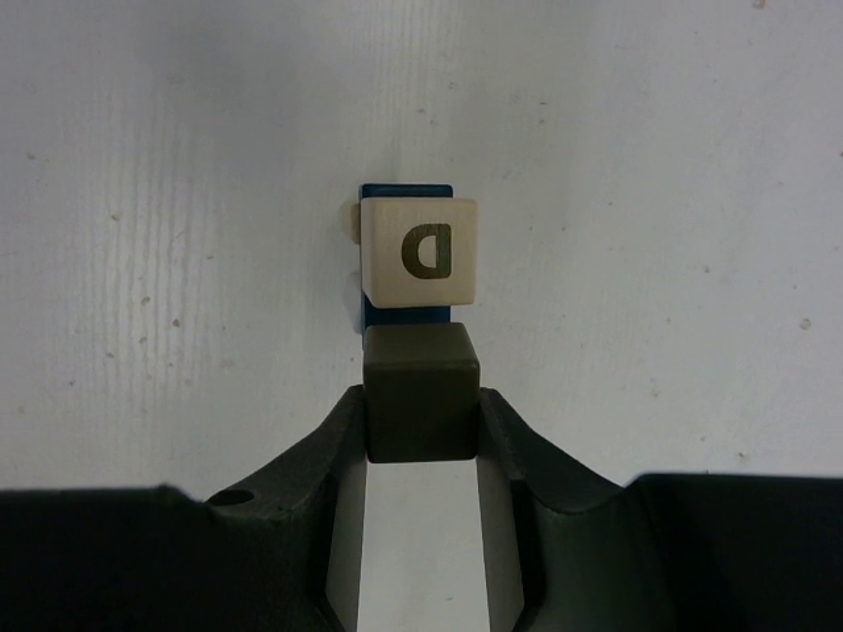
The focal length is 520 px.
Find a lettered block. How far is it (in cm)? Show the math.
Pixel: (416, 240)
Edge pixels: (419, 198), (419, 306)
Size in the image = 306 − 198 = 108 px
Real size ≈ 3.0 cm
Distance from the camera = focal length × real size / size in the image = 520 × 3.0 / 108 = 14.4 cm
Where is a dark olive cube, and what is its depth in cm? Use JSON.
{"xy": [419, 368], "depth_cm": 12.9}
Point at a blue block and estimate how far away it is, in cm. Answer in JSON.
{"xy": [373, 315], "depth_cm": 16.1}
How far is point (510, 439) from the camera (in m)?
0.101
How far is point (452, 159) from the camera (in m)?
0.239
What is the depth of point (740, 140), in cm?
27.2
